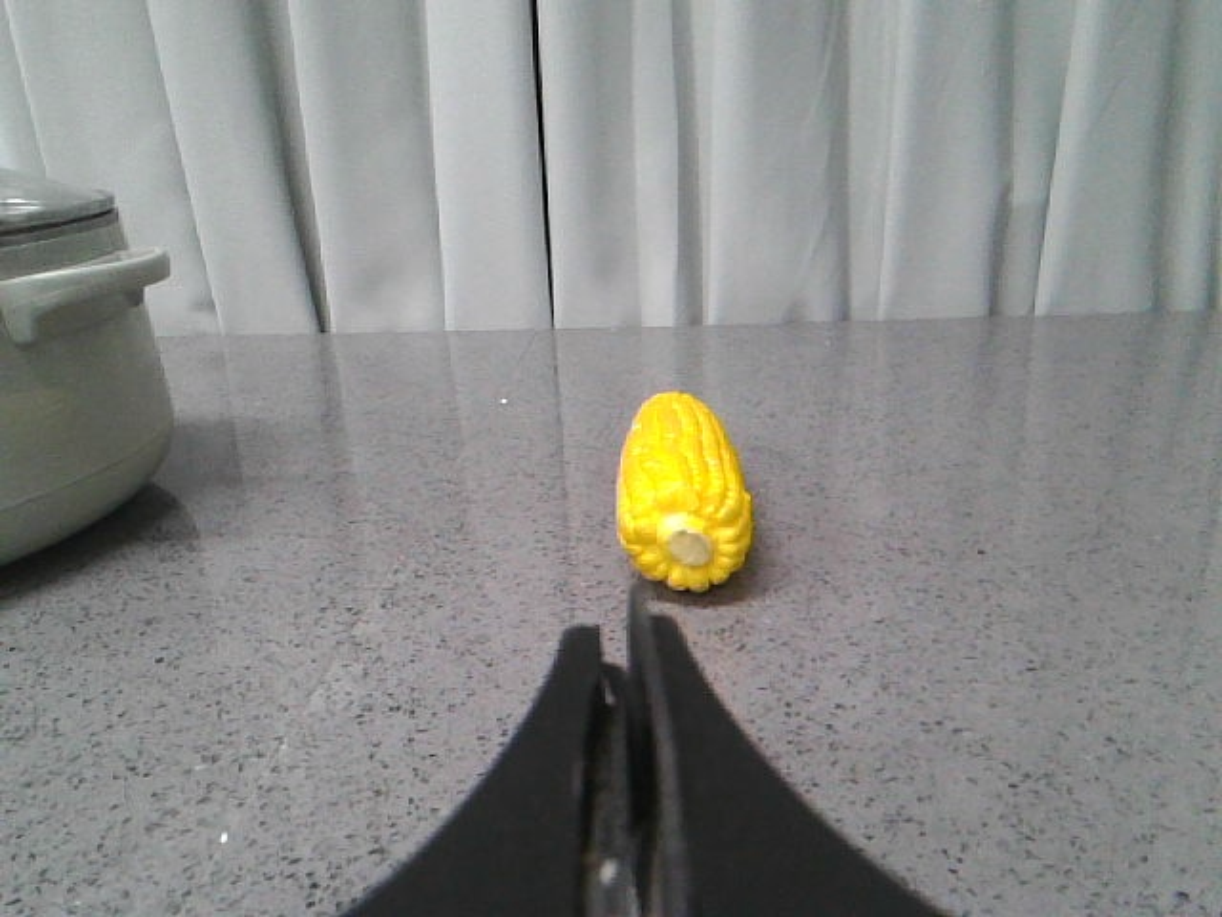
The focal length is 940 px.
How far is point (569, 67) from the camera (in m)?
0.708
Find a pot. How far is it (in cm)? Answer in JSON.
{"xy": [86, 415], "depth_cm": 39.2}
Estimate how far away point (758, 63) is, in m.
0.696
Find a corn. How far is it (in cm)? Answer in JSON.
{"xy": [680, 495], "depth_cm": 33.7}
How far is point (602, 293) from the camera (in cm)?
77.6
